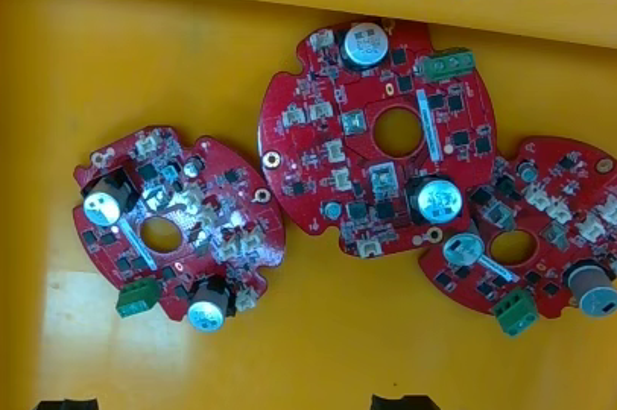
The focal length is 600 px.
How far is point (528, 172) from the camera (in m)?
0.238
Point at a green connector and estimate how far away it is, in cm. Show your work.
Location: (515, 310)
Edge pixels: (499, 324), (533, 299)
Apparent size = √((533 − 499)² + (324 − 299)²) = 42 px
True size ≈ 1.9 cm
Distance = focal length × true size ÷ apparent size = 600 × 1.9 ÷ 42 = 27.1 cm
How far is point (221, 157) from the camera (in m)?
0.238
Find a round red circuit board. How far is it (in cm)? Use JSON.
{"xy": [569, 202], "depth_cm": 24.1}
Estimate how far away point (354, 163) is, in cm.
23.1
